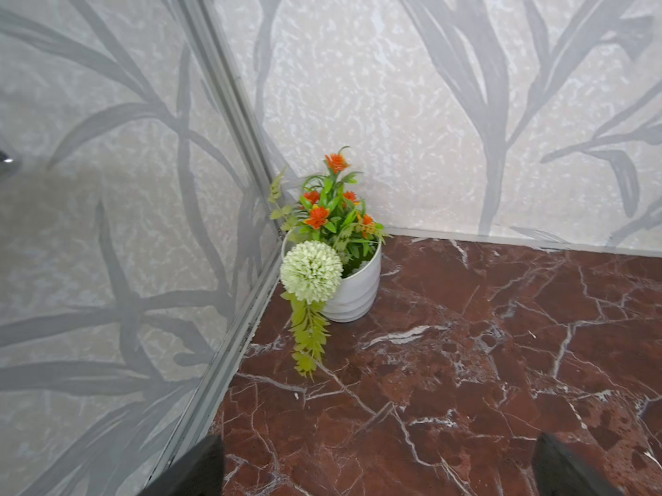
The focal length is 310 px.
fingertip-to-potted plant lateral offset (inches; use signs: + is right): -1.9
the white pot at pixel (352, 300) L/R of the fingertips: left
gripper advance to level with the potted plant (inches): 9.0
the white pot z-depth (inches): 15.8
